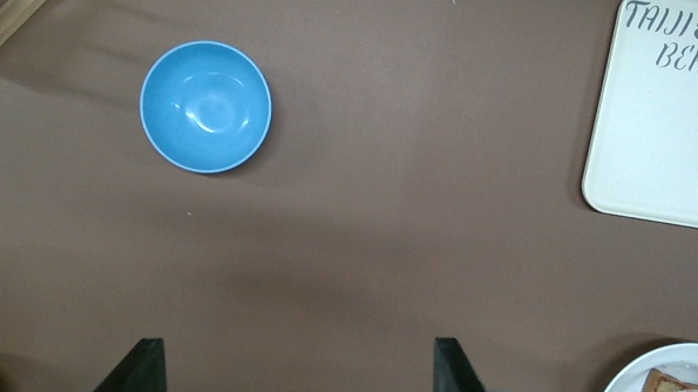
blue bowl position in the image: [204, 107]
